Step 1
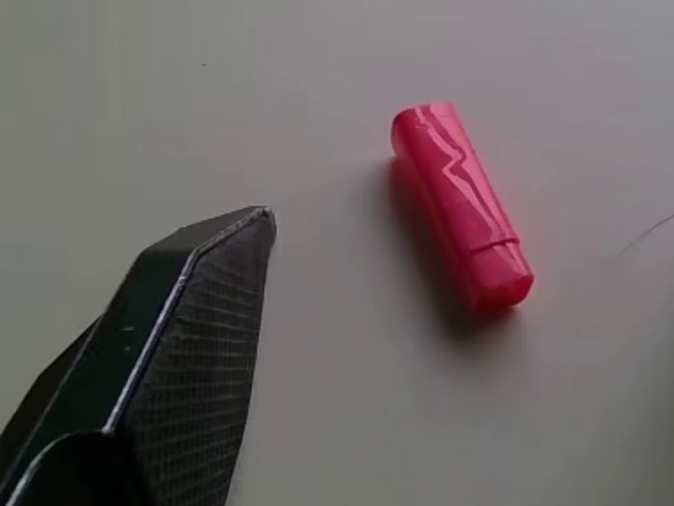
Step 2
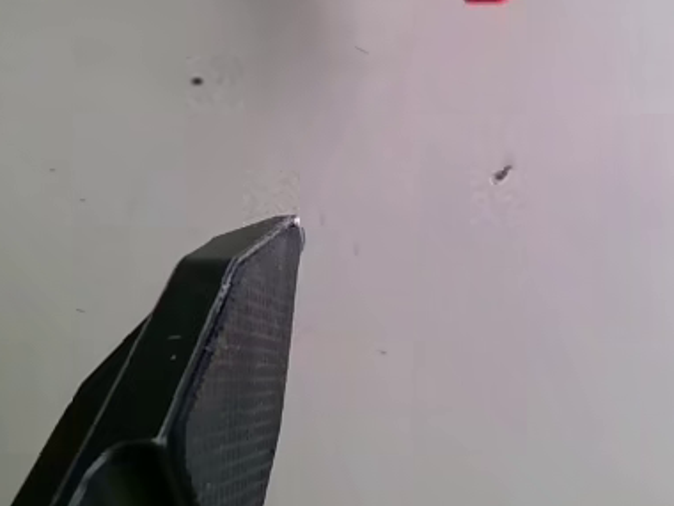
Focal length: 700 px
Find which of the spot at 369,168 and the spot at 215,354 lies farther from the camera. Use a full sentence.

In terms of distance to the camera, between the spot at 369,168 and the spot at 215,354 the larger belongs to the spot at 369,168.

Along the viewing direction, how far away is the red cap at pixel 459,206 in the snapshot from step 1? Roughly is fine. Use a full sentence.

The camera sees the red cap at pixel 459,206 in the snapshot from step 1 at a depth of 0.10 m.

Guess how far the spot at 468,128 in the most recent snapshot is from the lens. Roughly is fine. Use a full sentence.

Relative to the camera, the spot at 468,128 in the most recent snapshot sits at a depth of 0.17 m.

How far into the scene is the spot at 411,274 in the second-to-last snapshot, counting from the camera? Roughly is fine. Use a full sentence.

The depth of the spot at 411,274 in the second-to-last snapshot is 0.11 m.

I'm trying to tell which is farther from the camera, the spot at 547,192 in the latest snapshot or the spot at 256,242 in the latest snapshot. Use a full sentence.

Of the spot at 547,192 in the latest snapshot and the spot at 256,242 in the latest snapshot, the one farther from the camera is the spot at 547,192 in the latest snapshot.

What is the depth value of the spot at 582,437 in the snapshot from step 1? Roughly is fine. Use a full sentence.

In camera coordinates, the spot at 582,437 in the snapshot from step 1 has a depth of 0.09 m.

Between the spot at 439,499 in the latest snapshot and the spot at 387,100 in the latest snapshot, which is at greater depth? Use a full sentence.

In terms of distance to the camera, between the spot at 439,499 in the latest snapshot and the spot at 387,100 in the latest snapshot the larger belongs to the spot at 387,100 in the latest snapshot.

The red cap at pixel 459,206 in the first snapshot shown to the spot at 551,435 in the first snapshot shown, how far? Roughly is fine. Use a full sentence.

The direct distance between the red cap at pixel 459,206 in the first snapshot shown and the spot at 551,435 in the first snapshot shown works out to 0.03 m.

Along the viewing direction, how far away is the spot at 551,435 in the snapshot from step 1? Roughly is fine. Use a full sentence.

The depth of the spot at 551,435 in the snapshot from step 1 is 0.09 m.

